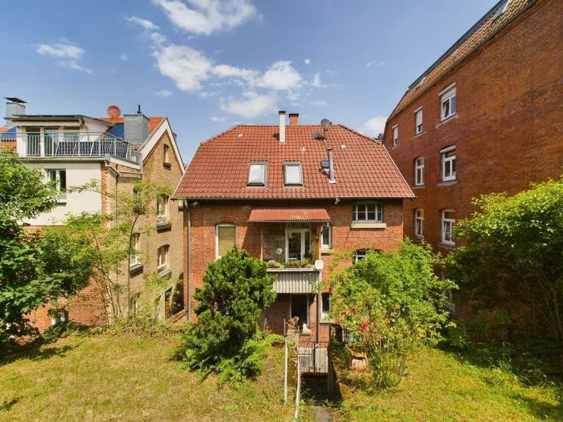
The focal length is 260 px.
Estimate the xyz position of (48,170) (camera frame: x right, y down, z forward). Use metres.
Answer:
(-9.71, -1.69, 10.67)

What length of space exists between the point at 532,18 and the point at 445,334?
37.9ft

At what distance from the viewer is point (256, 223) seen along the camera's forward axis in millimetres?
11342

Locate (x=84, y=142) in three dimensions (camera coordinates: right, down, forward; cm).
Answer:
(-847, -294, 1101)

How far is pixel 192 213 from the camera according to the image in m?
11.4

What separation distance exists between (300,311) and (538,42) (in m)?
13.4

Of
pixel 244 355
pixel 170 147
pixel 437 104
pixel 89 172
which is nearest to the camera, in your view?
pixel 244 355

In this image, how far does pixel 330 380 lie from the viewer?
25.1 ft

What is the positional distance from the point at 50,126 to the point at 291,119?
12101 millimetres

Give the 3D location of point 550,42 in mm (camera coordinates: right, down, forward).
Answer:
(8945, -5602, 8514)

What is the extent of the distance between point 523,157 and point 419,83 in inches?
424

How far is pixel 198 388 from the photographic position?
6.03 meters

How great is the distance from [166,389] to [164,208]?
1213 cm

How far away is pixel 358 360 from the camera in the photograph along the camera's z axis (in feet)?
21.8

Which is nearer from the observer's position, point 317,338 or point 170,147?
point 317,338

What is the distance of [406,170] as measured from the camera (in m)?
18.0

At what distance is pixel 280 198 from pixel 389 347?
6958mm

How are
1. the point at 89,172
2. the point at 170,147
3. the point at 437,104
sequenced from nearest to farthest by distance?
the point at 89,172
the point at 437,104
the point at 170,147

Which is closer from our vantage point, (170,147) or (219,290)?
(219,290)

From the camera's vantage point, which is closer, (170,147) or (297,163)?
(297,163)

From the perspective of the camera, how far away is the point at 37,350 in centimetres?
722

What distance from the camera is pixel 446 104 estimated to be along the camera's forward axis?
46.1ft

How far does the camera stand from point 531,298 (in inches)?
262
